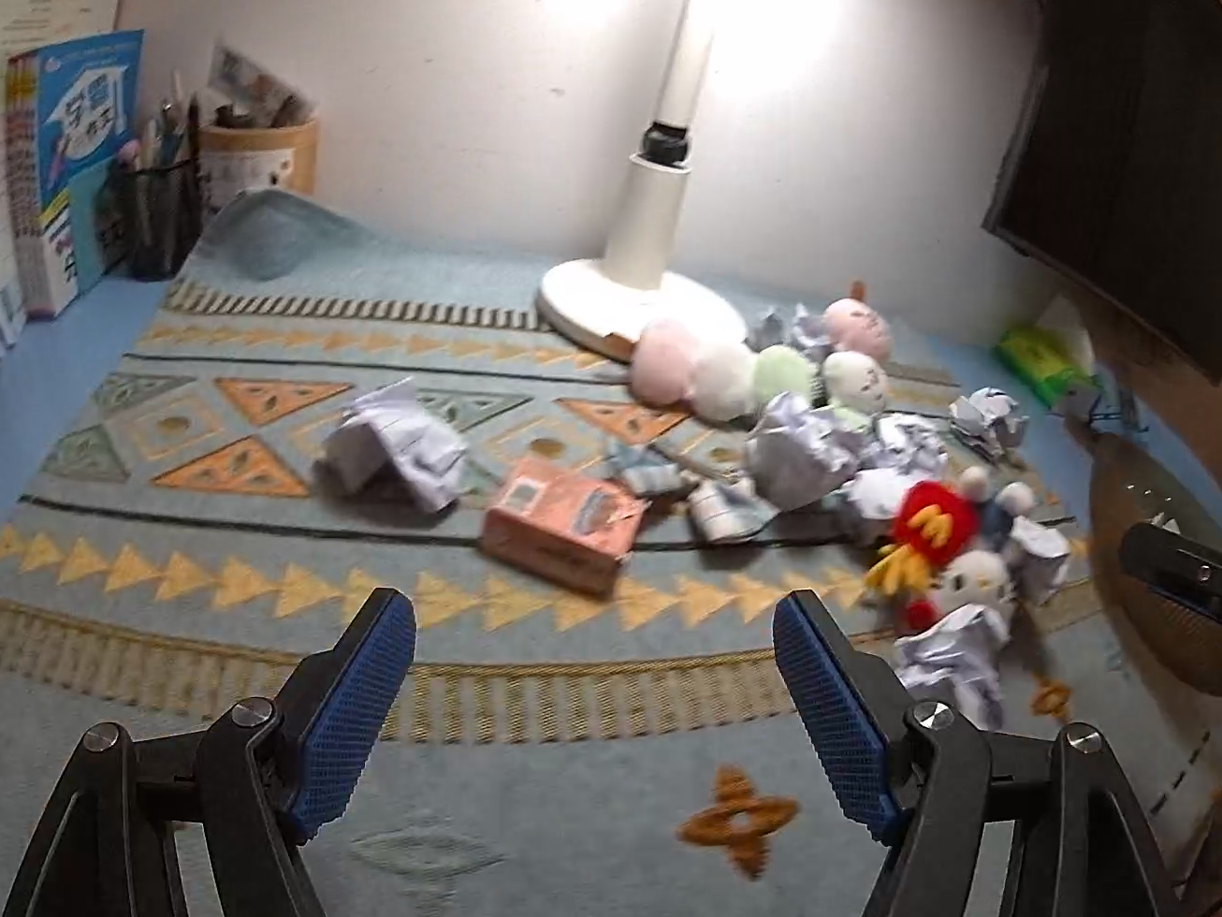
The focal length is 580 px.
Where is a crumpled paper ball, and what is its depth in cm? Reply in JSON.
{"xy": [395, 447], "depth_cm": 22.1}
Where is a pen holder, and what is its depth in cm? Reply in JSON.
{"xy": [161, 213], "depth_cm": 33.0}
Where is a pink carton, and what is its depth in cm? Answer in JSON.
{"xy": [563, 522], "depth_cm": 22.1}
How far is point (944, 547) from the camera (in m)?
0.219
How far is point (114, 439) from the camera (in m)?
0.220
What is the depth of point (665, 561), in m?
0.244
